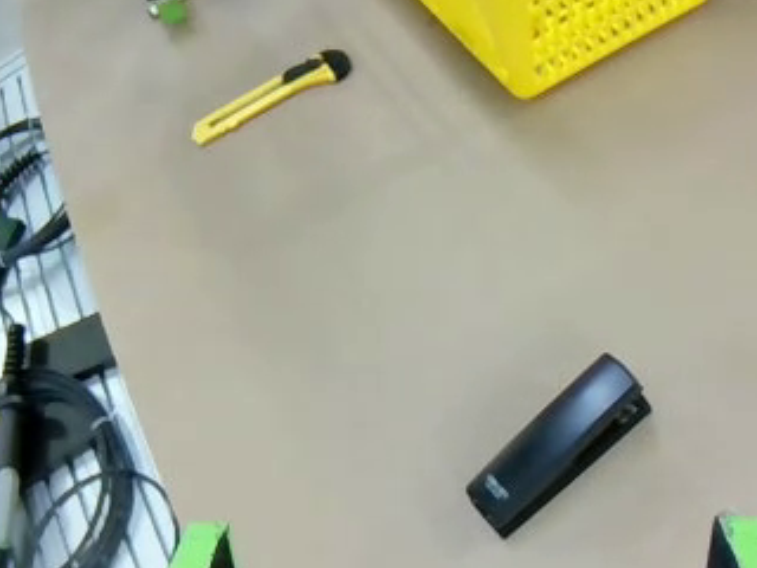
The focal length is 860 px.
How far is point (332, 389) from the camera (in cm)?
55.6
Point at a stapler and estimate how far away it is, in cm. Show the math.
Position in the image: (557, 441)
Edges: (481, 513), (632, 377)
Apparent size = √((632 − 481)² + (513 − 377)²) = 203 px
Physical size ≈ 11.2 cm
Depth = focal length × physical size / apparent size = 860 × 11.2 / 203 = 47.4 cm
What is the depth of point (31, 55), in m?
0.81
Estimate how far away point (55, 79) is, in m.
0.78
